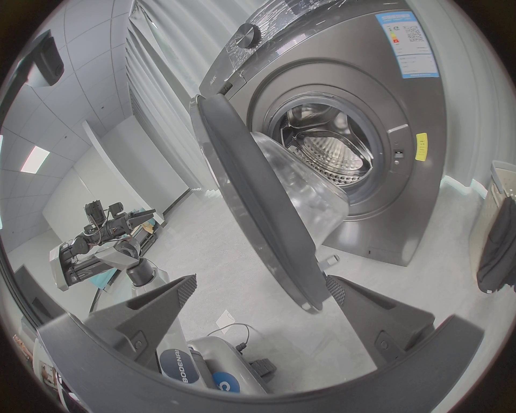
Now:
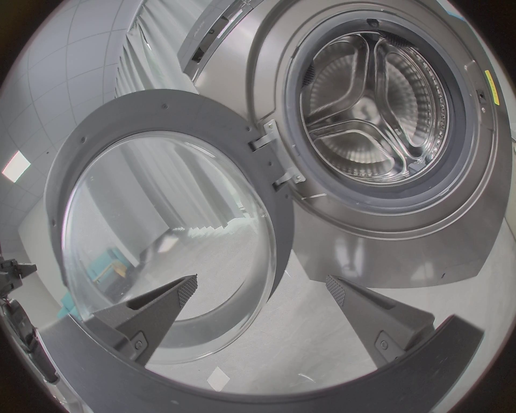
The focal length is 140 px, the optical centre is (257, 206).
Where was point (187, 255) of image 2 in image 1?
[207, 212]
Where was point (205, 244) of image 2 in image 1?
[222, 204]
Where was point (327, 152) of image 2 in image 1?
[312, 145]
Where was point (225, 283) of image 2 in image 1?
[237, 233]
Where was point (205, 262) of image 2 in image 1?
[222, 218]
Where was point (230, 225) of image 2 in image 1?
hidden
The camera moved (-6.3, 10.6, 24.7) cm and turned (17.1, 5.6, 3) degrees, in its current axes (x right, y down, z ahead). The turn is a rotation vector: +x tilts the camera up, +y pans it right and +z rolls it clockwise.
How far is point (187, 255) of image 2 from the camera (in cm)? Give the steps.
Same point in image 1: (207, 212)
Lens distortion: too large to triangulate
Depth ~ 132.6 cm
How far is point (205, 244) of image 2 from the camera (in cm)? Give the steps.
Same point in image 1: (222, 204)
Lens distortion: small
With the camera's turn undone = (222, 204) rotated by (-17.1, -5.6, -3) degrees = (206, 250)
Parallax in y = 250 - 244 = 6 px, too small to triangulate
Depth ~ 135.0 cm
